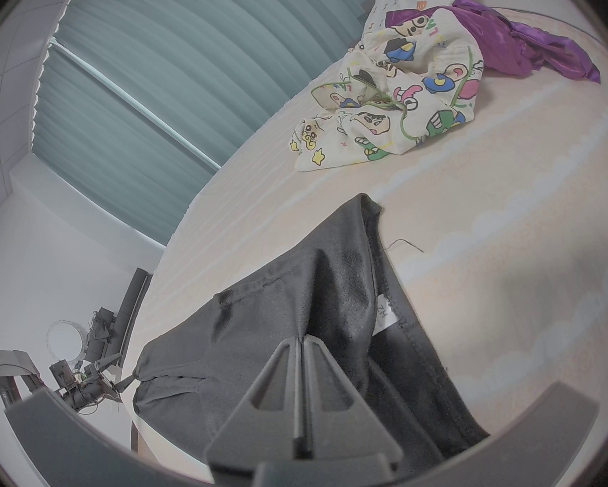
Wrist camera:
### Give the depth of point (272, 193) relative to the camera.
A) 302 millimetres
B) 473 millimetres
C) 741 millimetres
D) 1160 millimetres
A

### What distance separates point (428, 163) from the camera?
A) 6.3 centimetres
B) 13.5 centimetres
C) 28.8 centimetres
B

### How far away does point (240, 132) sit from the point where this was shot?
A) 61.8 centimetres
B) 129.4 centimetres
B

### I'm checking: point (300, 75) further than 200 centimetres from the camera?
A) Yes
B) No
B

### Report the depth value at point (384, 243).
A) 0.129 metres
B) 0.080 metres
A

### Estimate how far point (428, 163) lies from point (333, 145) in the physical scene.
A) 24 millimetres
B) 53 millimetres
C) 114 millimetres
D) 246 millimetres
C

